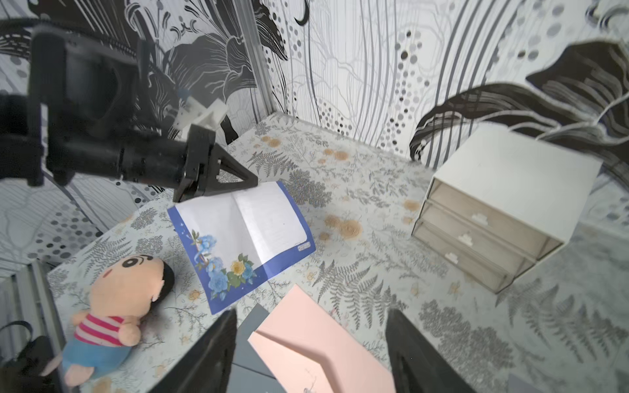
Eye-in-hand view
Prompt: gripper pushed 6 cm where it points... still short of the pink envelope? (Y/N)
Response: Y.

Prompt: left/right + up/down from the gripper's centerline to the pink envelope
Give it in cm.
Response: right by 0.5 / down by 26.1

